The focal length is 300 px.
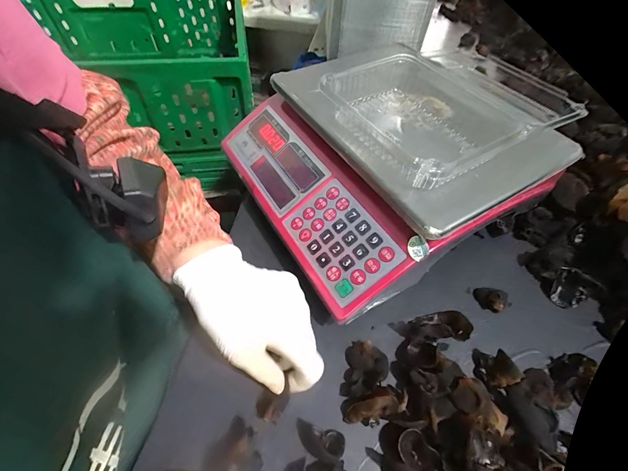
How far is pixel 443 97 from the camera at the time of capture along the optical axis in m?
0.344

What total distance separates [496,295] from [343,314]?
169mm

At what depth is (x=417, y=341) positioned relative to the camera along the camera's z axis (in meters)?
0.298

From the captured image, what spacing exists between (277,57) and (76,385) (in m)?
1.376

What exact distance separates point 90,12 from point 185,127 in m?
0.448

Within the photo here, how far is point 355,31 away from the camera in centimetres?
50.9

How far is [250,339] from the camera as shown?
0.750ft

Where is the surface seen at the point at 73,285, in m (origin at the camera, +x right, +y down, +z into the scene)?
(-0.116, 0.024, 0.145)

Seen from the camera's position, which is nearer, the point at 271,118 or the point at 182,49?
the point at 271,118

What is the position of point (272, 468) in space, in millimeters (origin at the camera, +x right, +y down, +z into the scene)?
(-33, 188, 243)

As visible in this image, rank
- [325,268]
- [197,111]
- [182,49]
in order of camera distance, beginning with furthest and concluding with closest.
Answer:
1. [182,49]
2. [197,111]
3. [325,268]

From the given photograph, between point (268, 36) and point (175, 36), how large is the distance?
622 millimetres

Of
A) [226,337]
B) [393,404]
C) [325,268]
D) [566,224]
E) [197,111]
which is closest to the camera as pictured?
[226,337]

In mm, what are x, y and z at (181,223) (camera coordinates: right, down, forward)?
(-104, -9, 237)

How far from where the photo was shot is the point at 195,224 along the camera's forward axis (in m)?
0.243

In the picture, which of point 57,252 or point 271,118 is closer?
point 57,252

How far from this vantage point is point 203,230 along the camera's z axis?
24.4cm

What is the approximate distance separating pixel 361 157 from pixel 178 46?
693 millimetres

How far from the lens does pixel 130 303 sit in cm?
18.4

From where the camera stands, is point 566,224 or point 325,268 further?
point 566,224

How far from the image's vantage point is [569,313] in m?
0.322

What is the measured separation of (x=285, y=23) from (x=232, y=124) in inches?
26.04

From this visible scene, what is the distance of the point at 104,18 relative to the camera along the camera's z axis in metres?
0.688
